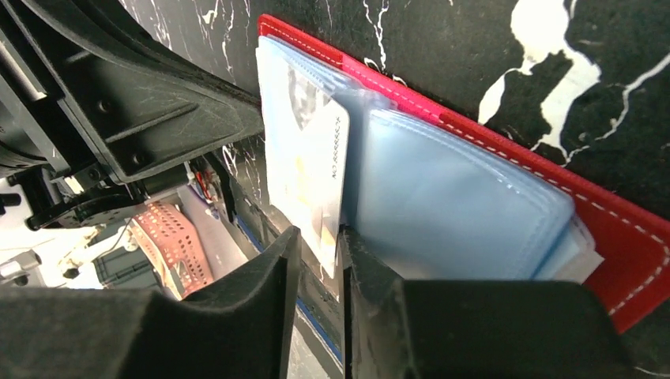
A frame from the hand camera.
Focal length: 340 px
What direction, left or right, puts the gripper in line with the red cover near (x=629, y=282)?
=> Right.
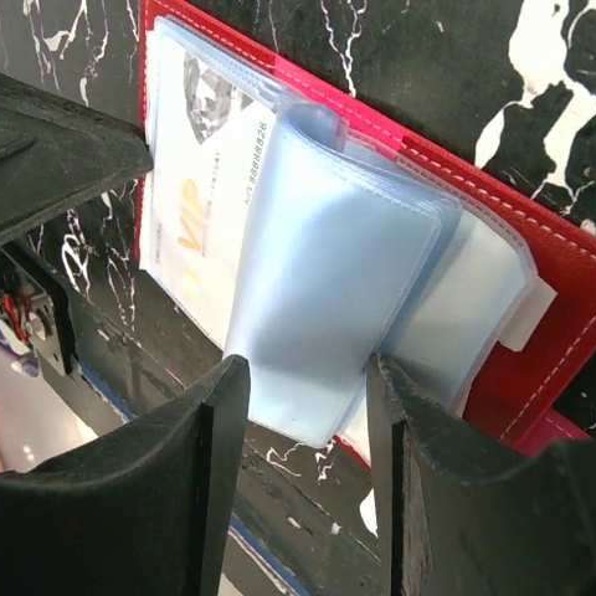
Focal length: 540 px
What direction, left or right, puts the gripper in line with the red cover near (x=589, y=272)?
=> Right.
